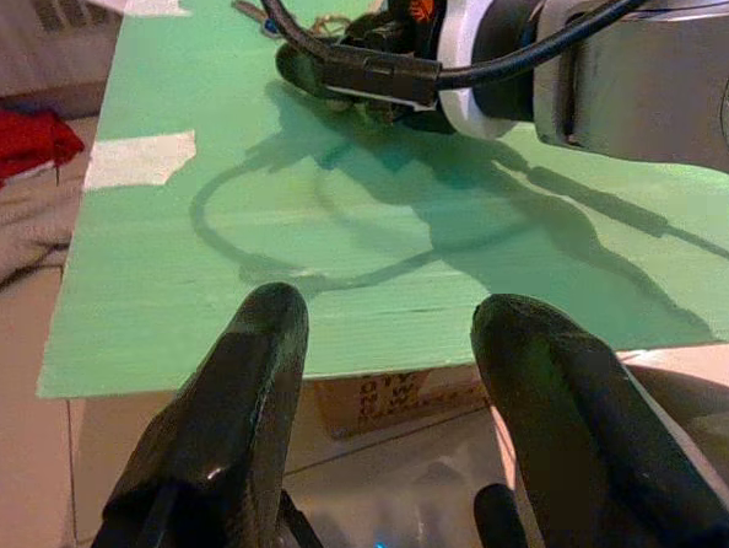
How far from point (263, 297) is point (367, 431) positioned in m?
0.628

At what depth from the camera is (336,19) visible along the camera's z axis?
28.9 cm

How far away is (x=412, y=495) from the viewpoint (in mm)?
651

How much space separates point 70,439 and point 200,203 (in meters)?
0.590

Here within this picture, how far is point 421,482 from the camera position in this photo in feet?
2.173

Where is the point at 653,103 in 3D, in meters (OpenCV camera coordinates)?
(0.088, -0.052, 0.152)

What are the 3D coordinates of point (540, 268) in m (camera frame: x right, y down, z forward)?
(0.072, -0.002, 0.206)

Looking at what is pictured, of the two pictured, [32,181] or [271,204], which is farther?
[32,181]

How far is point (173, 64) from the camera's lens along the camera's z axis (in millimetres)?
271

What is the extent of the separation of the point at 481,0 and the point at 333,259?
0.364 ft

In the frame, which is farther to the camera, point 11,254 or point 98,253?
point 11,254

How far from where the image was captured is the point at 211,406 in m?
0.062

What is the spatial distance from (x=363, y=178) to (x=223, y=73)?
0.106 metres

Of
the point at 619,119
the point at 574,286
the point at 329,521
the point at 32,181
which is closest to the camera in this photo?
the point at 619,119

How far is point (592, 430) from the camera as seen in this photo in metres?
0.062

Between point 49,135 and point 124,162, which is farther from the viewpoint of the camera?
point 49,135

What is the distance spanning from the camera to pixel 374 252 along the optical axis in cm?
20.9

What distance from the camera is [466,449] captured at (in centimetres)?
69.1

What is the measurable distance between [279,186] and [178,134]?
62 mm

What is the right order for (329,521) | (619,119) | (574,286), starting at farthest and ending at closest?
(329,521) > (574,286) > (619,119)

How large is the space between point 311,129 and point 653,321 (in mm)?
173

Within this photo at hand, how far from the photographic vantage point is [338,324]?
193mm

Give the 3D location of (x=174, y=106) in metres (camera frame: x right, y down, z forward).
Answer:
(-0.098, -0.086, 0.255)
